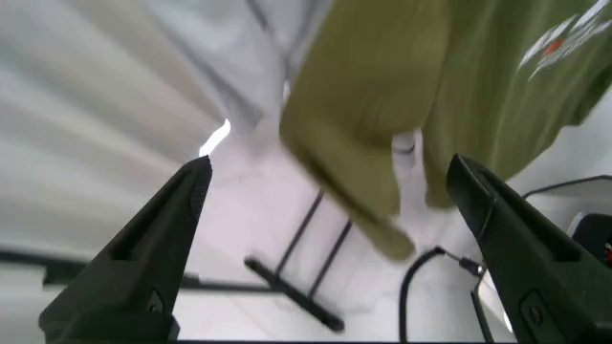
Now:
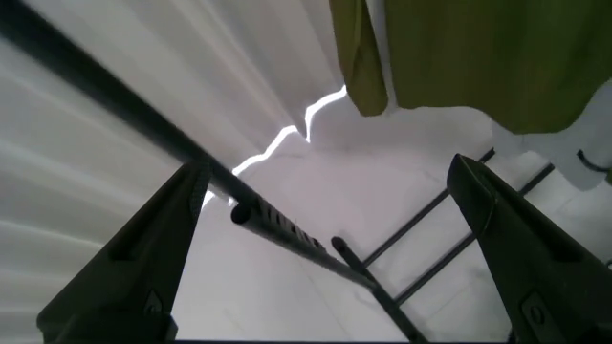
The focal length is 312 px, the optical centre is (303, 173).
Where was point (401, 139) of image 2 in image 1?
[281, 153]
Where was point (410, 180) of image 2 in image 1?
[296, 186]
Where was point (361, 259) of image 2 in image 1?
[273, 269]
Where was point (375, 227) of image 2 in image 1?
[278, 238]
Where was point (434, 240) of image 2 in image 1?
[326, 231]
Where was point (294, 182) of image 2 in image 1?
[202, 221]
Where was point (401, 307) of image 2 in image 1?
[314, 298]
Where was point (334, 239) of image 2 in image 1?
[246, 258]
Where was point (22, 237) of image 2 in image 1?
out of view
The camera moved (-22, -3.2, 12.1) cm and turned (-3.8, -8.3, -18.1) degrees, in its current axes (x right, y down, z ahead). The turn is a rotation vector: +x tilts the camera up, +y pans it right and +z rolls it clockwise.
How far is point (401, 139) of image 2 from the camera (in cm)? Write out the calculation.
Same point in image 1: (281, 153)
Lens distortion: small
With the camera's turn undone = (281, 153) rotated by (3.8, 8.3, 18.1) degrees = (336, 134)
Parallax in x = 336 - 401 = -65 px
Pixels from centre = 336 - 303 = 33 px
Depth = (focal length * move right - pixels from centre * move ahead) / parallax = (312 * (-22) - 33 * 12.1) / (-65) = (-6864 - 399.3) / (-65) = -7263.3 / (-65) = 111.7 cm
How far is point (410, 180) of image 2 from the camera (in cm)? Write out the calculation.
Same point in image 1: (296, 186)
Lens distortion: small
With the camera's turn undone = (296, 186) rotated by (3.8, 8.3, 18.1) degrees = (340, 170)
Parallax in x = 340 - 410 = -70 px
Pixels from centre = 340 - 303 = 37 px
Depth = (focal length * move right - pixels from centre * move ahead) / parallax = (312 * (-22) - 37 * 12.1) / (-70) = (-6864 - 447.7) / (-70) = -7311.7 / (-70) = 104.5 cm
